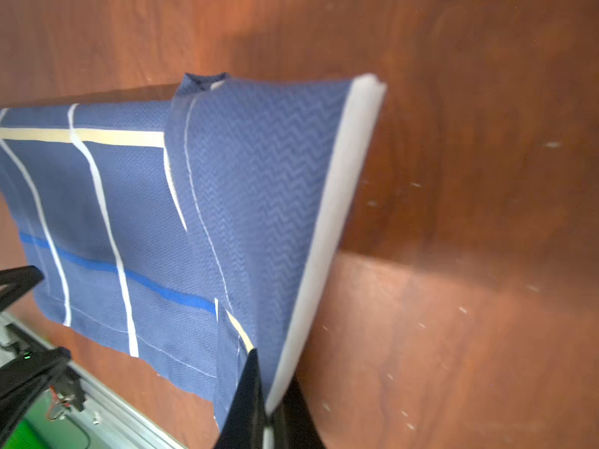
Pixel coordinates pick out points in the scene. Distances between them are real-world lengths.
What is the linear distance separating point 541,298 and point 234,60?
152 millimetres

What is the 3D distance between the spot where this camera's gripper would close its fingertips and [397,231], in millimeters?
71

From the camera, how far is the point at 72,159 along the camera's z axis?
0.529 feet

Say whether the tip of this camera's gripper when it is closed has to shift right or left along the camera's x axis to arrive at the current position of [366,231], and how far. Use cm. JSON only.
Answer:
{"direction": "right", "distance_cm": 3.9}

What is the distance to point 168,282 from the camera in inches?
6.42

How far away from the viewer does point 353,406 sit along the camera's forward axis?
0.505 ft

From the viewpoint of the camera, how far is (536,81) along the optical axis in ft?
0.276

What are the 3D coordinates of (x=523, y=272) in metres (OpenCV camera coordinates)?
(0.082, 0.017, 0.103)

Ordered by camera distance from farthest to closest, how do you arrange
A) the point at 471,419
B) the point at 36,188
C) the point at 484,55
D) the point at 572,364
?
the point at 36,188
the point at 471,419
the point at 572,364
the point at 484,55

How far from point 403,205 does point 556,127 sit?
4.7 cm

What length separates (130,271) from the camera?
177mm

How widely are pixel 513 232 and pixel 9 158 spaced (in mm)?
341

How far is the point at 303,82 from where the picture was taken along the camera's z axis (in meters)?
0.104

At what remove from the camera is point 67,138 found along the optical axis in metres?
0.157

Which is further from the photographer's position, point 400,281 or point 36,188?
point 36,188

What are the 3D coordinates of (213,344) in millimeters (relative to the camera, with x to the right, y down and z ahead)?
(-59, 76, 166)

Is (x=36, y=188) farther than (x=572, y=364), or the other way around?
(x=36, y=188)

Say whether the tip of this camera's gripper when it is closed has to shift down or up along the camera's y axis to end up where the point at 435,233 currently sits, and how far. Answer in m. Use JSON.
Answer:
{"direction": "up", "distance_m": 0.047}

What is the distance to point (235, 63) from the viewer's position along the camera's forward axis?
110 mm

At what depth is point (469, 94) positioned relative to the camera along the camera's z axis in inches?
3.54

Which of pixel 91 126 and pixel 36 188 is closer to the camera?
pixel 91 126

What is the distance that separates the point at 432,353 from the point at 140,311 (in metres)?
0.200

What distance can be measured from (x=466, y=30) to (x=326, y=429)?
11.6 cm

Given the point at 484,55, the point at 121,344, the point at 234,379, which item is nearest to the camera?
the point at 484,55

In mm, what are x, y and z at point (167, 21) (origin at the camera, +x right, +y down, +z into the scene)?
(-64, -92, 115)

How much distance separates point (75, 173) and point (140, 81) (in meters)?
0.090

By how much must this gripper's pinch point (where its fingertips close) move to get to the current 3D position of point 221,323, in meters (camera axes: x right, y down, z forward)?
(-0.040, 0.008, 0.059)
